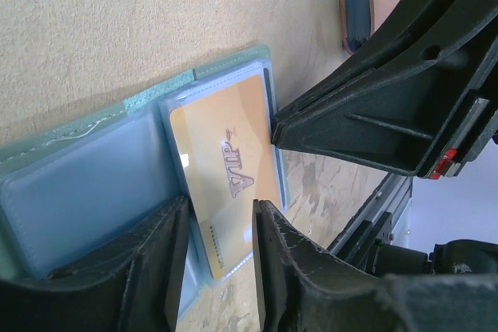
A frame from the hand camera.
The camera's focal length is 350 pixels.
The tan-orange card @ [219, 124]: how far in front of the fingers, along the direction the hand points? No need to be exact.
Roughly 3 cm ahead of the tips.
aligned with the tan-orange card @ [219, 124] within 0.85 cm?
no
